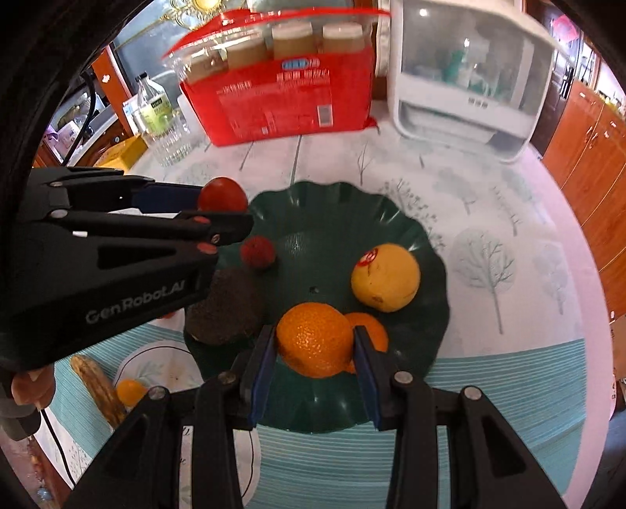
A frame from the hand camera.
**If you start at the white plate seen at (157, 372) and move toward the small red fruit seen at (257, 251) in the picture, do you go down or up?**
Up.

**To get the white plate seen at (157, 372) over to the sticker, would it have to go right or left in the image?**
Right.

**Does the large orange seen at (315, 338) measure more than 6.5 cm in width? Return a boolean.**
False

